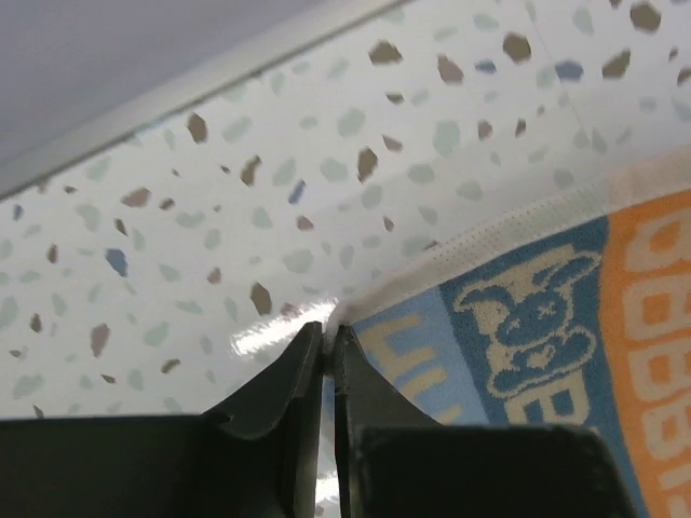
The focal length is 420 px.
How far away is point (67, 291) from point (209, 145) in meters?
0.140

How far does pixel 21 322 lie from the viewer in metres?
0.287

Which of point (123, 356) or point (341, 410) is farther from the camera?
point (123, 356)

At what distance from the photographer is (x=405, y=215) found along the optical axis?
0.823 ft

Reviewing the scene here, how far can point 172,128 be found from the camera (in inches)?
10.86

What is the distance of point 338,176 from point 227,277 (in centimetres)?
9.5

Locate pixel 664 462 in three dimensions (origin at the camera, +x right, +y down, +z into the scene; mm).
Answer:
(159, 102, 212)

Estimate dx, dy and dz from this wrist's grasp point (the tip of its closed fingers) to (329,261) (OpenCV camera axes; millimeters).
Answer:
(-6, -25, 108)

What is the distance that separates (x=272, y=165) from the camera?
10.40 inches

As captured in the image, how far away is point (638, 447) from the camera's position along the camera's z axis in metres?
0.212

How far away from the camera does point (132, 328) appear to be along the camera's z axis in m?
0.275

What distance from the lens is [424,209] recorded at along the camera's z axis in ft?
0.818

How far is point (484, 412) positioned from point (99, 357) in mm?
244

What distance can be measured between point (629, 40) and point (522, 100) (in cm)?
6.7

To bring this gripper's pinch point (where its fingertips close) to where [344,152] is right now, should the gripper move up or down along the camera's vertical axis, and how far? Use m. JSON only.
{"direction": "up", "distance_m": 0.092}

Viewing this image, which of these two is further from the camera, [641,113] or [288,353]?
[641,113]

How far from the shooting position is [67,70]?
251mm

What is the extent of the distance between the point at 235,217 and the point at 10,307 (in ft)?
0.577

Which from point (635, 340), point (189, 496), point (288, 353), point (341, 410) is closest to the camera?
point (189, 496)

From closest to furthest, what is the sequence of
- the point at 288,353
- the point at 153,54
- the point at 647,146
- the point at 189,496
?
the point at 189,496
the point at 288,353
the point at 647,146
the point at 153,54

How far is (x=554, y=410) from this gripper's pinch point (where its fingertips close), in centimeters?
13.3

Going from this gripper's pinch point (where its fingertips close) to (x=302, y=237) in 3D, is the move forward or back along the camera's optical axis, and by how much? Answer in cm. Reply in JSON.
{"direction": "forward", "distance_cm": 11.1}

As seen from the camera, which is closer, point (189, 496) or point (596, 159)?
point (189, 496)

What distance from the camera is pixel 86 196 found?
11.15 inches

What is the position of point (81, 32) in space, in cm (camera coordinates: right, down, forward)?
(-15.0, -12.7, 23.0)

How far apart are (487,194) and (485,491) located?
23.2cm

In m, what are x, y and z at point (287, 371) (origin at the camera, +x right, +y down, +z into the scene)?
(-0.015, 0.025, 0.098)
